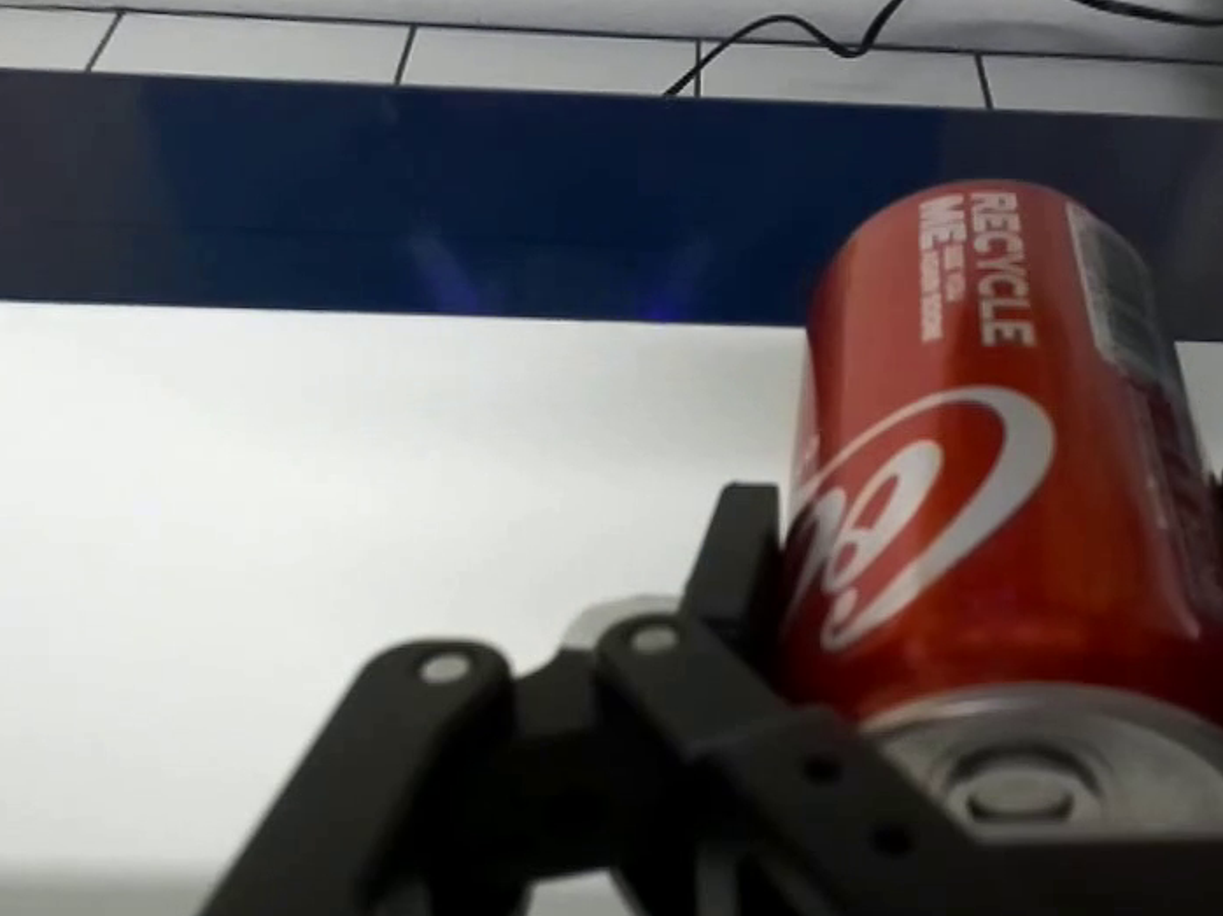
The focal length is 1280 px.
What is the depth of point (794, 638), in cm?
13.9
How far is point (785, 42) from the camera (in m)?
0.92
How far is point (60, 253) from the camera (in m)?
0.23
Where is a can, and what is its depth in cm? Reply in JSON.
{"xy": [1018, 629], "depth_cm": 12.4}
